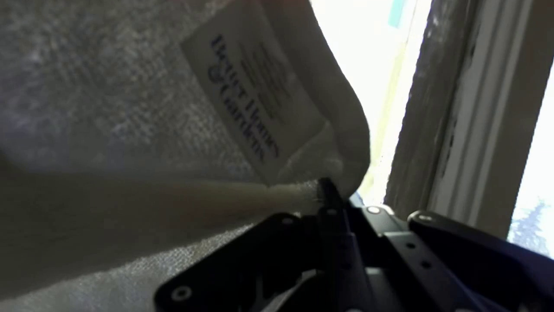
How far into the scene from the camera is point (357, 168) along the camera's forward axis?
0.506 ft

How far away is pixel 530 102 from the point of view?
166 mm

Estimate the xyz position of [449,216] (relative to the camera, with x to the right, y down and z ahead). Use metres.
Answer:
(0.098, 0.033, 0.183)

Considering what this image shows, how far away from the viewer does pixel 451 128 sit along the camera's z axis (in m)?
0.187

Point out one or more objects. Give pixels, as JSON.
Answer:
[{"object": "sewn label", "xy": [242, 95]}]

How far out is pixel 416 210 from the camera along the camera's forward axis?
7.70 inches

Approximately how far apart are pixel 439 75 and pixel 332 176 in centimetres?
9.5

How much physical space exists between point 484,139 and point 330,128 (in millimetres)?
87

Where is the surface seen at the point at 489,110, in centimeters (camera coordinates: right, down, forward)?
(11.2, -2.5, 16.9)

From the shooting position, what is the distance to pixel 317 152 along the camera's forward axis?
15.4 centimetres

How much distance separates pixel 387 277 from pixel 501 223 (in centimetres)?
11.9

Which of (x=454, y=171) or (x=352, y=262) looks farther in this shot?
(x=454, y=171)

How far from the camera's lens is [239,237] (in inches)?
4.33

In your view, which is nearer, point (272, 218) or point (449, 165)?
point (272, 218)

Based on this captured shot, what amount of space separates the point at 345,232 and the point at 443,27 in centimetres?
14.8

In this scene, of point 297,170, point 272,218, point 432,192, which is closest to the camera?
point 272,218

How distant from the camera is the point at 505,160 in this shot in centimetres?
16.6

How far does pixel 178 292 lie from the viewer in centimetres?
8.5
